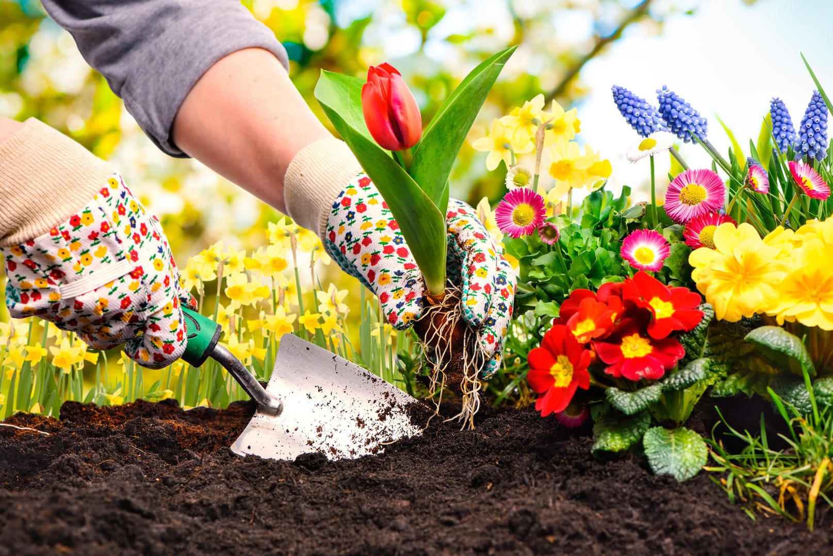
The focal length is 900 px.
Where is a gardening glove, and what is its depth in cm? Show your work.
Location: (390, 253)
Endpoints: (288, 169), (508, 322)
Span in the image = √((508 − 288)² + (322 − 169)²) = 268 px
Actual span ≈ 22.1 cm
Depth = focal length × actual span / span in the image = 900 × 22.1 / 268 = 74.2 cm
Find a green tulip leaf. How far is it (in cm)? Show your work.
Location: (388, 178)
Endpoints: (323, 70), (445, 279)
Span in the image = √((445 − 323)² + (279 − 70)²) = 242 px
Actual span ≈ 17.4 cm
Depth = focal length × actual span / span in the image = 900 × 17.4 / 242 = 64.7 cm
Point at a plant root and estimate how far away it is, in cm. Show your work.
Location: (452, 352)
Endpoints: (438, 297), (468, 427)
Span in the image = √((468 − 438)² + (427 − 297)²) = 133 px
Actual span ≈ 10.5 cm
Depth = focal length × actual span / span in the image = 900 × 10.5 / 133 = 71.1 cm
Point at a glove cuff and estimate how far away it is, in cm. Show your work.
Location: (317, 181)
Endpoints: (298, 224), (337, 139)
Span in the image = √((337 − 298)² + (224 − 139)²) = 94 px
Actual span ≈ 7.9 cm
Depth = focal length × actual span / span in the image = 900 × 7.9 / 94 = 75.6 cm
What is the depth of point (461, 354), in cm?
71.4
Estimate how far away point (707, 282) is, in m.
0.607
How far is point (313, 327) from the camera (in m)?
0.893
